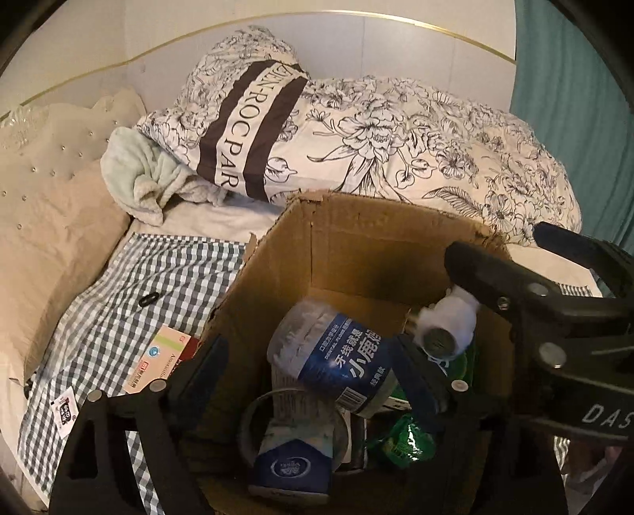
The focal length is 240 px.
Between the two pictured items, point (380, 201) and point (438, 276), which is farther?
point (438, 276)

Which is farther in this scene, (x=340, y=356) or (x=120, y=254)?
(x=120, y=254)

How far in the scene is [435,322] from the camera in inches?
6.29

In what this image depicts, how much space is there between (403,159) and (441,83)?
2.704 feet

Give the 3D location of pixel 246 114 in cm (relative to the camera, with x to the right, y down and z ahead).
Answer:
(-10.0, -25.8, 33.3)

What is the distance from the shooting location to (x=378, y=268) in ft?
0.935

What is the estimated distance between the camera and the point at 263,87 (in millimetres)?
335

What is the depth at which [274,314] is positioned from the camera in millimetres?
231

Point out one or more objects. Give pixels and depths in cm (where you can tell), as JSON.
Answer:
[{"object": "checked sheet", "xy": [118, 317], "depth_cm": 29.0}, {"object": "pale green towel", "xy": [146, 178], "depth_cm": 42.1}, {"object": "medicine carton", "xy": [162, 356], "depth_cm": 23.8}, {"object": "flowered duvet", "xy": [396, 138], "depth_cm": 35.8}, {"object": "bottle", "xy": [447, 321], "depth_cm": 15.6}, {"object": "beige pillow", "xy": [52, 237]}]

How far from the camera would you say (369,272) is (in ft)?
0.963

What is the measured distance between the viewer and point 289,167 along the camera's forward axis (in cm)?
35.4

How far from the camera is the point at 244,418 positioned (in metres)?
0.166

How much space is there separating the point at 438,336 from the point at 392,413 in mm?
87

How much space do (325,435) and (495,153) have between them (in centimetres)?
69.5

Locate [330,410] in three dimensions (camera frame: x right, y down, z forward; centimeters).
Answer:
(1.7, 10.5, 16.4)

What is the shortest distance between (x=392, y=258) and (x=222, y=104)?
38.5cm

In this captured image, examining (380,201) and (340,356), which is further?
(380,201)

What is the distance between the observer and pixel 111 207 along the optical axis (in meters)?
0.393
